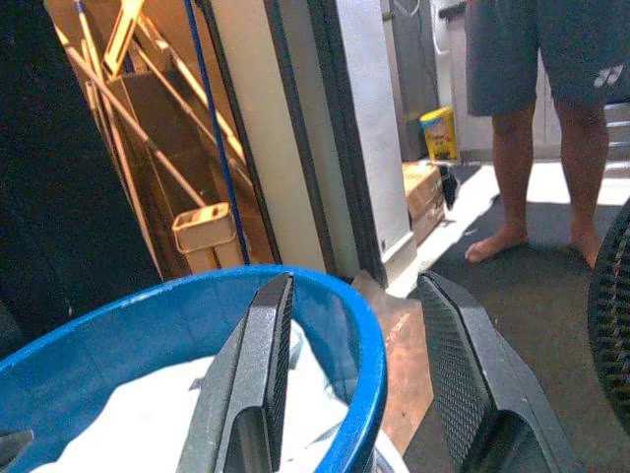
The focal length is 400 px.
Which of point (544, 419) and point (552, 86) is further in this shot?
point (552, 86)

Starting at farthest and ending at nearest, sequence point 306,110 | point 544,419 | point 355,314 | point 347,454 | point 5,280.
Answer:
point 306,110
point 5,280
point 355,314
point 347,454
point 544,419

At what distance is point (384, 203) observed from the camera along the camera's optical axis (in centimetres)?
116.9

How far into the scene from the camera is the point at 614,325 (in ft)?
0.98

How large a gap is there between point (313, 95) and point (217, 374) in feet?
3.22

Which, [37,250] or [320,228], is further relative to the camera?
[320,228]

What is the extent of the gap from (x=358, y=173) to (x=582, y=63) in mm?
570

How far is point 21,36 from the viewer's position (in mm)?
342

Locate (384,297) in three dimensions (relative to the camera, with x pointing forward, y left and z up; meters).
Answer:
(1.137, -0.199, -0.190)

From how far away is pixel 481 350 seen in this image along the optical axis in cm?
7.5

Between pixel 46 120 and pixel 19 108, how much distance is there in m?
0.02

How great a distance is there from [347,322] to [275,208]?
90.3cm

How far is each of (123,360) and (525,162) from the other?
1135 millimetres

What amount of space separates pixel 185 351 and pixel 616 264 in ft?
1.23

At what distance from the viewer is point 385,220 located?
1.18 meters

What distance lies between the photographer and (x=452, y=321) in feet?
0.28

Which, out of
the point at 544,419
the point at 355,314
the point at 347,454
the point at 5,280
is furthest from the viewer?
the point at 5,280

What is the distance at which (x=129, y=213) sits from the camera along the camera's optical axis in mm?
429

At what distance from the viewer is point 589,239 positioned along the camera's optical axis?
3.496 ft

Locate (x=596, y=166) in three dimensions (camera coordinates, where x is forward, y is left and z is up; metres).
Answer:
(1.037, -0.738, 0.169)

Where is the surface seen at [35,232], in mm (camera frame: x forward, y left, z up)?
(352, 248, -1)

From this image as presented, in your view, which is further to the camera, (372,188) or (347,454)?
(372,188)

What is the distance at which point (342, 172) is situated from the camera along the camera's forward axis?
3.535 feet
